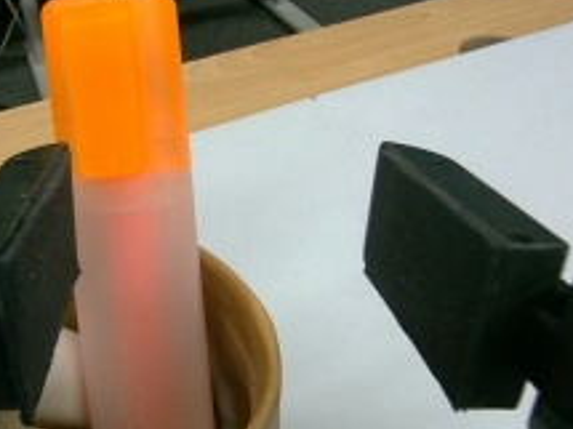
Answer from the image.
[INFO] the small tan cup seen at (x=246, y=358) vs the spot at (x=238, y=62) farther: The spot at (x=238, y=62)
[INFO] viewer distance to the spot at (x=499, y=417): 19.8cm
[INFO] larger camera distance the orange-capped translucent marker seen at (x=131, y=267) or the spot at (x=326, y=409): The spot at (x=326, y=409)
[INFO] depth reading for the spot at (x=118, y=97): 10.3cm
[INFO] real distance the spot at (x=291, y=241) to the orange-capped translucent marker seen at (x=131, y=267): 14.3cm
